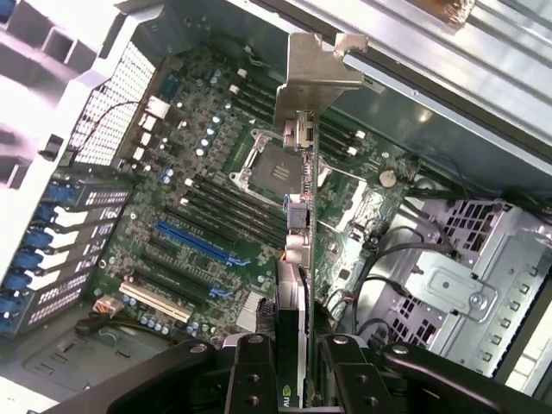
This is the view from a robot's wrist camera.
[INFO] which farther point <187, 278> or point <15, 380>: point <187, 278>
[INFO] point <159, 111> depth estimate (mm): 356
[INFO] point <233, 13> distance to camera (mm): 258
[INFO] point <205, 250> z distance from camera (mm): 387
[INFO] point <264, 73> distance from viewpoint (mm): 383
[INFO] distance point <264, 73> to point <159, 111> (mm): 124
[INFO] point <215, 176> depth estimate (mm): 391
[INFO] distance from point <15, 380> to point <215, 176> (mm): 252
